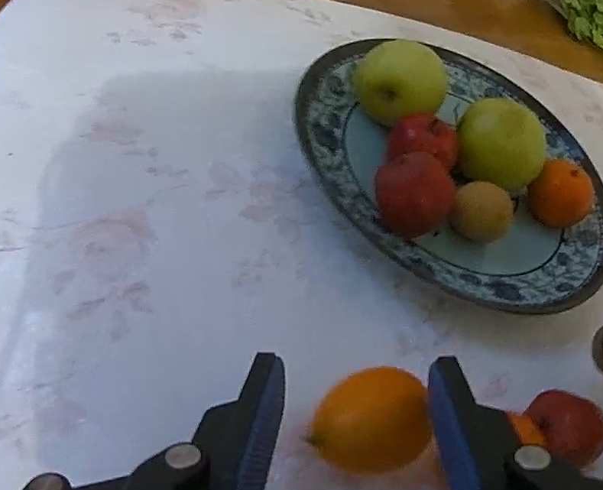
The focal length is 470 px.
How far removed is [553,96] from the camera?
0.312m

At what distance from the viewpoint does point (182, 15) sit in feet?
0.837

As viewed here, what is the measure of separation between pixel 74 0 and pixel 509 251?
0.291 metres

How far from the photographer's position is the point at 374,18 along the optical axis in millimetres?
312

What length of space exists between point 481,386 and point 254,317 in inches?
3.46

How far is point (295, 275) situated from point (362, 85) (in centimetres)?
9.5

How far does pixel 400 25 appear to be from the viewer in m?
0.316

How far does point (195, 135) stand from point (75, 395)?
0.391 feet

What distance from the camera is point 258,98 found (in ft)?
0.735

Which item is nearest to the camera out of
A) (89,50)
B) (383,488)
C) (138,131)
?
(383,488)

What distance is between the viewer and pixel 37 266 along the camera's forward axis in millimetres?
150

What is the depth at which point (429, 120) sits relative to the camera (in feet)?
0.624

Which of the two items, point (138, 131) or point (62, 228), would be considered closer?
point (62, 228)

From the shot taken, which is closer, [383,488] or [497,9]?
[383,488]

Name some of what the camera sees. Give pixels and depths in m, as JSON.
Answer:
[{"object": "cloth", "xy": [67, 184], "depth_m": 0.171}]

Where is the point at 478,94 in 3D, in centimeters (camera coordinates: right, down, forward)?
(10.5, -9.2, 26.1)

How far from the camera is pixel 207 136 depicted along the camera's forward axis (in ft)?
0.660

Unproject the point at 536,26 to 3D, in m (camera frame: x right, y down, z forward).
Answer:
(0.236, -0.229, 0.406)
